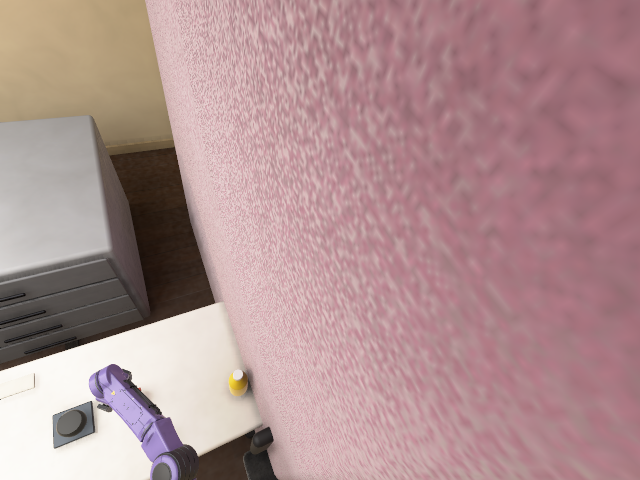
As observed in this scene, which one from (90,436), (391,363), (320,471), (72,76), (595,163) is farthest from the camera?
(72,76)

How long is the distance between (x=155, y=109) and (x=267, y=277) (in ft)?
9.737

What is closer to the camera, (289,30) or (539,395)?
(539,395)

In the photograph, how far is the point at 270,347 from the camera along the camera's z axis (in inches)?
29.84

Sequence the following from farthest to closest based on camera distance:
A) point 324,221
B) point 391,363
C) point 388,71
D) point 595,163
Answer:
point 324,221 > point 391,363 > point 388,71 > point 595,163

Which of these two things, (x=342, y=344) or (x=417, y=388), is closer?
(x=417, y=388)

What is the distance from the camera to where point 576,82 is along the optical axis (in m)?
0.109

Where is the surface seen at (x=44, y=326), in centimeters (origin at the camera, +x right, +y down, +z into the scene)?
(-152.4, 47.8, 181.7)

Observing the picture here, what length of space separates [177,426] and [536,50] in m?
1.577

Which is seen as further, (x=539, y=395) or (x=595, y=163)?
(x=539, y=395)

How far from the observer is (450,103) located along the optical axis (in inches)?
6.10

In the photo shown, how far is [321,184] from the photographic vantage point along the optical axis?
11.89 inches

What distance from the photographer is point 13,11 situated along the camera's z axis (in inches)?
81.25

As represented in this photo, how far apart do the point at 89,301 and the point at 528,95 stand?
219.5 centimetres

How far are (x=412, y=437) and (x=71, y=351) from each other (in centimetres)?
162.0

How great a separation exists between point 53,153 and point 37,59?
1.000 m

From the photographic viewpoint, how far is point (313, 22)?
246mm

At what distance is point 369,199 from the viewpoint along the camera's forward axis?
23.7 cm

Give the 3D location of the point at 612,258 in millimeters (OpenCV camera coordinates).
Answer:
(100, 6, 112)

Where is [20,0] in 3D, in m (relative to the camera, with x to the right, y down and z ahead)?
(-1.859, -1.486, 2.039)

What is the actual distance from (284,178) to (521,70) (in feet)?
0.952

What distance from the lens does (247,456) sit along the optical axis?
1.497m

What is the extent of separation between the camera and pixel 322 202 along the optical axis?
0.310m
